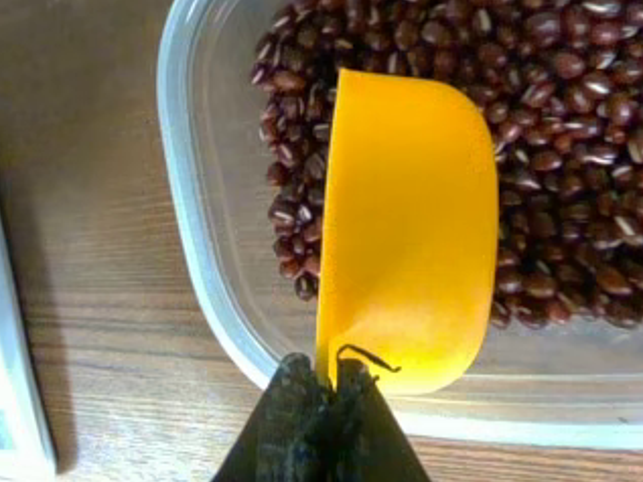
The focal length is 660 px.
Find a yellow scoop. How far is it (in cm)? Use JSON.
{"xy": [410, 197], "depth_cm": 10.9}
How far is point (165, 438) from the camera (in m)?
0.29
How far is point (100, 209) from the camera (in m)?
0.30
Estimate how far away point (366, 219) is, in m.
0.11
